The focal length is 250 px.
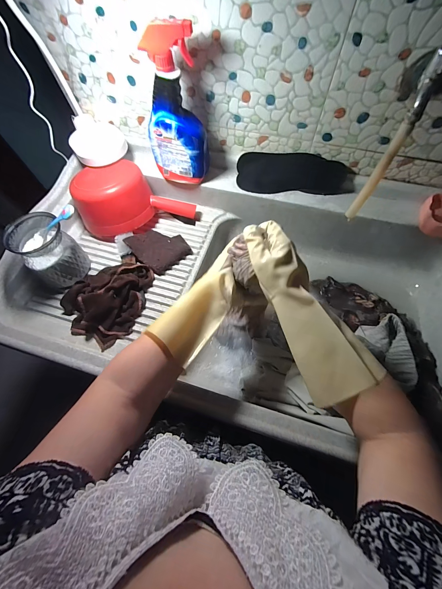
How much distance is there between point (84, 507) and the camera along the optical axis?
0.595 feet

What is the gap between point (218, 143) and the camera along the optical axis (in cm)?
59.8

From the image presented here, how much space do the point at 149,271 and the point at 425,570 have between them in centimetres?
54.3

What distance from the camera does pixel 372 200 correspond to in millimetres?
563

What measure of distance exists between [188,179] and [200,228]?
118 millimetres

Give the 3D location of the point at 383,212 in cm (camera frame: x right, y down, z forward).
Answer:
(35.8, -18.0, 55.0)

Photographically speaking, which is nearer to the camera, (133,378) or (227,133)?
(133,378)

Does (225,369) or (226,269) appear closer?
(226,269)

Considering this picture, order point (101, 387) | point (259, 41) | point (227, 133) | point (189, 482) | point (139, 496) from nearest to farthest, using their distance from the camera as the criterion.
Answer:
point (139, 496) < point (189, 482) < point (101, 387) < point (259, 41) < point (227, 133)

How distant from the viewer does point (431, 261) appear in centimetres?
57.8

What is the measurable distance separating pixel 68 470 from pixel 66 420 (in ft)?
0.214

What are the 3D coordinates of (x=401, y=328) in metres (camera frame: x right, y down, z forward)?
(0.369, 0.070, 0.511)

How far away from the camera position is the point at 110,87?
55.4cm

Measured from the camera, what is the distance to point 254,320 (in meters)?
0.585

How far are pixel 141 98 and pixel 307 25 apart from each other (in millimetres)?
358

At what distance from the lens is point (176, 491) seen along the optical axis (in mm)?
219

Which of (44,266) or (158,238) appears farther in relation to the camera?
(158,238)

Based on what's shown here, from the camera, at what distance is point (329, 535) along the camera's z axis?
20.0 centimetres

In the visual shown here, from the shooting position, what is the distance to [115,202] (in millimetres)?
553

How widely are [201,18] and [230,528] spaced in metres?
0.679

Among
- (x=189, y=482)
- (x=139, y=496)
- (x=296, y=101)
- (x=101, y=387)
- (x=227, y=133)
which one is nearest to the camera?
(x=139, y=496)

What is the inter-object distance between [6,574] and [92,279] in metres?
0.466

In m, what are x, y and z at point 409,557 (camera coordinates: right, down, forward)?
(0.134, 0.188, 0.178)
